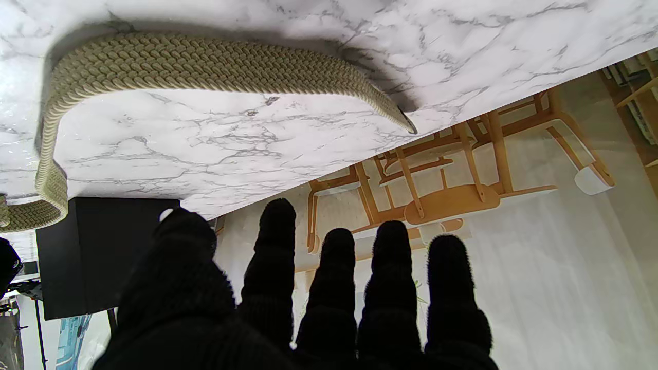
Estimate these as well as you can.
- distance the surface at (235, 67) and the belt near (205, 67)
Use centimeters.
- Between the surface at (235, 67) and the belt near (205, 67), the distance is 1.6 cm.
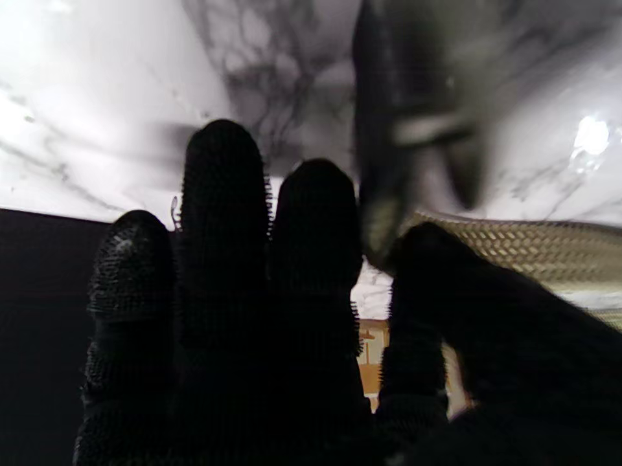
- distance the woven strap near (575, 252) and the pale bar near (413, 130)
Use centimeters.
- Between the woven strap near (575, 252) and the pale bar near (413, 130), the distance is 11.3 cm.
